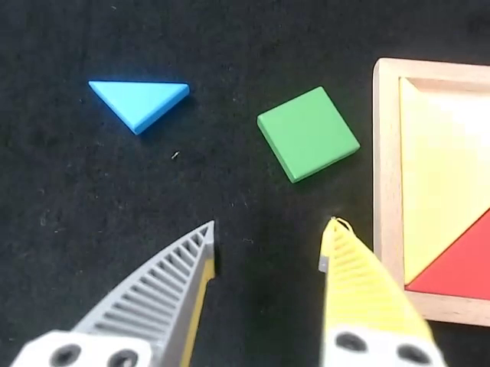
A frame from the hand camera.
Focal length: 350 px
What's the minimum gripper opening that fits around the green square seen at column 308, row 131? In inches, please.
1.4 inches
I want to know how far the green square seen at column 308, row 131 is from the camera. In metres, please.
0.159 metres
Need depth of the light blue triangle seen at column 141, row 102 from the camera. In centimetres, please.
16.4 centimetres
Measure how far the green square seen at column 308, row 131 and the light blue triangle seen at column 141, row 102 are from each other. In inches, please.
3.1 inches
